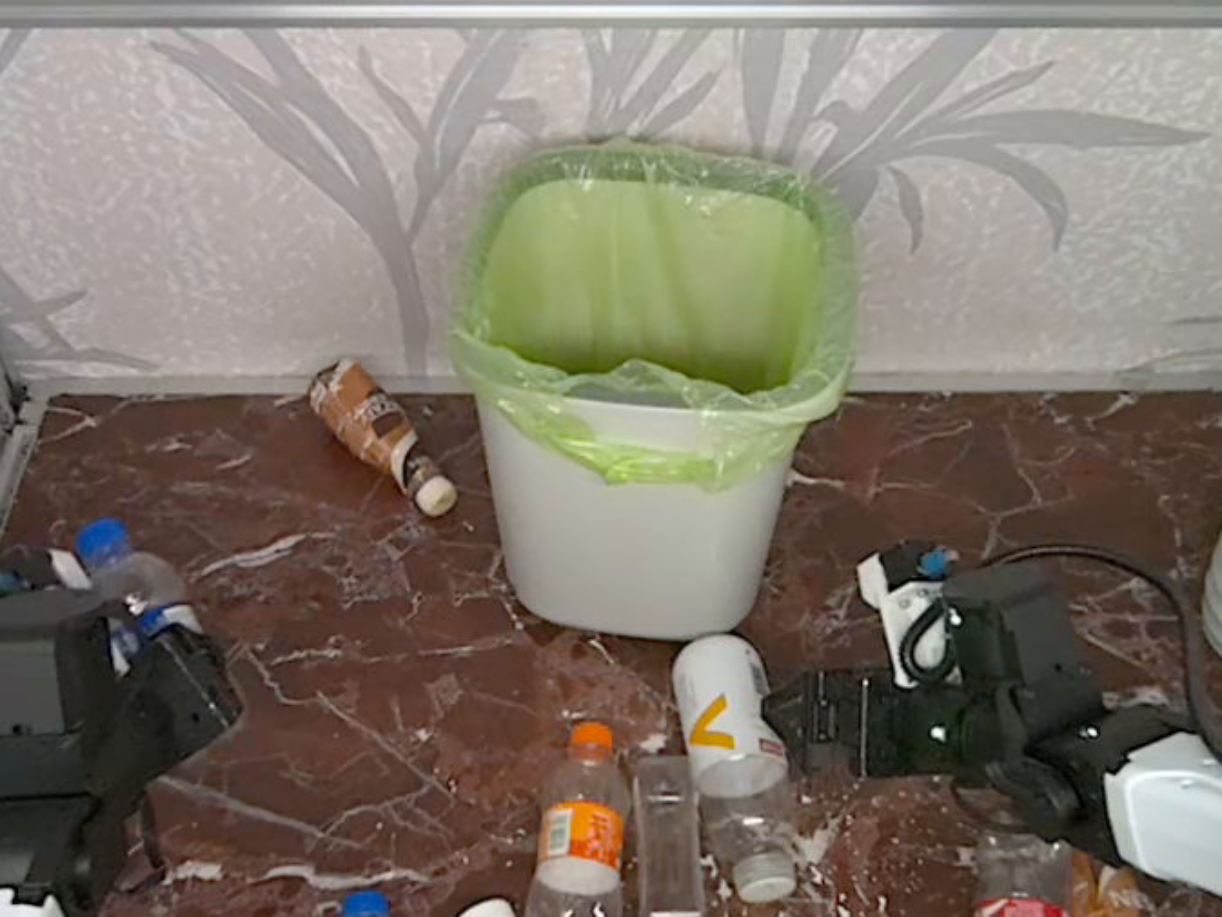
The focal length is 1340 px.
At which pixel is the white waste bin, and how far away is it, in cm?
(587, 545), 97.5 cm
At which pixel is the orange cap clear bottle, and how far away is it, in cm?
(578, 907), 85.8 cm
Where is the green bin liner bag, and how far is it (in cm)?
(670, 316), 106.3 cm
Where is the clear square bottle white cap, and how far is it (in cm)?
(670, 897), 86.2 cm
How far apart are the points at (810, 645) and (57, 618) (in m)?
0.615
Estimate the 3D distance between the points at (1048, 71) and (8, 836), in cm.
91.6
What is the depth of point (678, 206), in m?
0.972
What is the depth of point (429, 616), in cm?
108.3
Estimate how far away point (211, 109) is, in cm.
106.3
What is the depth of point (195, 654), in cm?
76.1
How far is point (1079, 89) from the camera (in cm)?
106.5
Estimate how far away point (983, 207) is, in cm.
114.9
